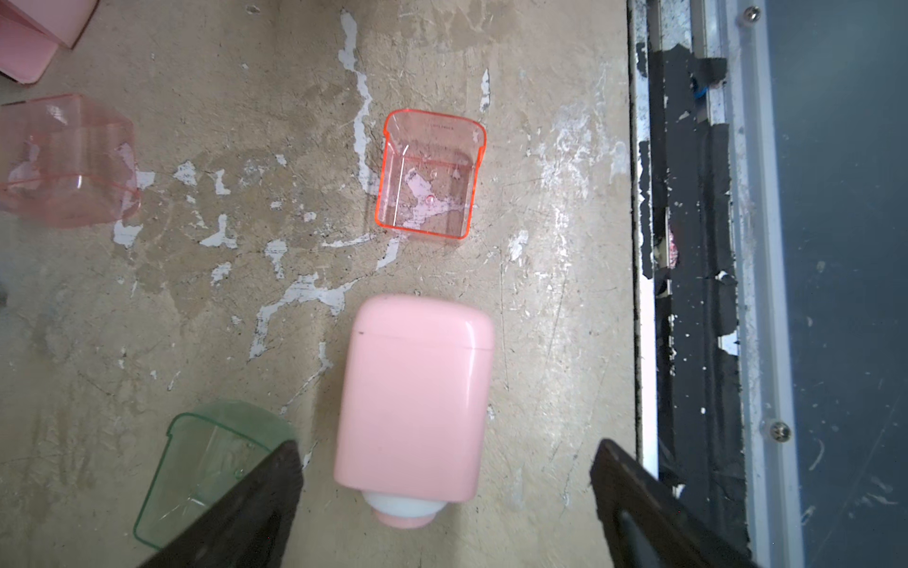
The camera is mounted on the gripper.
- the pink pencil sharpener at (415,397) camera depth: 10.9cm
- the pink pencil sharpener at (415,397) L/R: left
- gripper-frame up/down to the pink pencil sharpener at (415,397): up by 0.5cm
